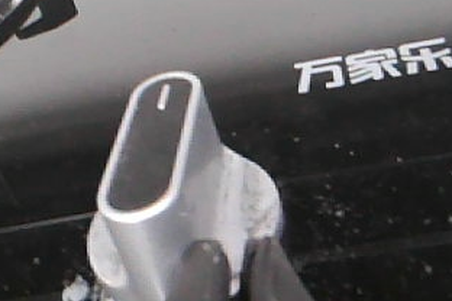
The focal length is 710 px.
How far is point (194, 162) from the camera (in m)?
0.14
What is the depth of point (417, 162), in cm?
18.4
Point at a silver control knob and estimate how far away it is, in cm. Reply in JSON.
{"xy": [176, 188], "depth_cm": 13.1}
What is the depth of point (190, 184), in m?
0.14
